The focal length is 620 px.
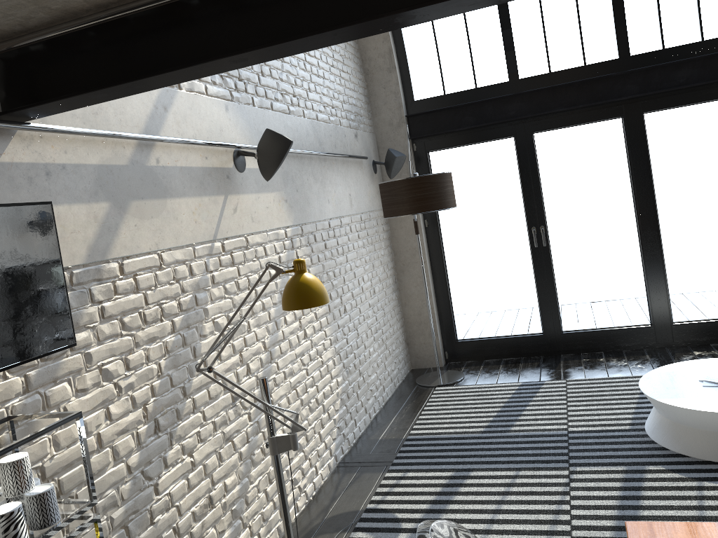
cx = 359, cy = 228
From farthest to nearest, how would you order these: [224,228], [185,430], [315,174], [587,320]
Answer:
[587,320] → [315,174] → [224,228] → [185,430]

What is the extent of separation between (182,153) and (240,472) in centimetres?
166

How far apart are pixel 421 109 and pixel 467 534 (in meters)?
5.18

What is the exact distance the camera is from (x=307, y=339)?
166 inches

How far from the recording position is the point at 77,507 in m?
1.85

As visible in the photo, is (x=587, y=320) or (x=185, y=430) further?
(x=587, y=320)

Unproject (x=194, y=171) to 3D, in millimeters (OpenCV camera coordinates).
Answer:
(-840, -290, 3169)

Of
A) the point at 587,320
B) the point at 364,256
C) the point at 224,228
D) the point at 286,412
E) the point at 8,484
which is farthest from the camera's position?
the point at 587,320

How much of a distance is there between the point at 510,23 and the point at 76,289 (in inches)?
197

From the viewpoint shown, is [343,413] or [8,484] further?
[343,413]

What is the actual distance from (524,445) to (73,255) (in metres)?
3.20

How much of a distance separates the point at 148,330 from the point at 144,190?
62 cm

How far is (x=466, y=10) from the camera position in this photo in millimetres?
1665

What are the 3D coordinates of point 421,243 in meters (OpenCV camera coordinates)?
(0.64, 0.15, 6.42)

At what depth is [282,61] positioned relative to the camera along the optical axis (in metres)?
4.45

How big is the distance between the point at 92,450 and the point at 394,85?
486cm

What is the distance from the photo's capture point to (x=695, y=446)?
3682 mm

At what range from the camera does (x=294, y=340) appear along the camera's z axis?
3.99 meters

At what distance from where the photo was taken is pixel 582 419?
449 cm

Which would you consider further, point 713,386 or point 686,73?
point 686,73

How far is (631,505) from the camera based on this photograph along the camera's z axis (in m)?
3.26

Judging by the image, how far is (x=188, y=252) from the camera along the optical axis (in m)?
3.03

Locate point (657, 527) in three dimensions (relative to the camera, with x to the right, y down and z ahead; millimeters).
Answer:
(858, 861, 1784)
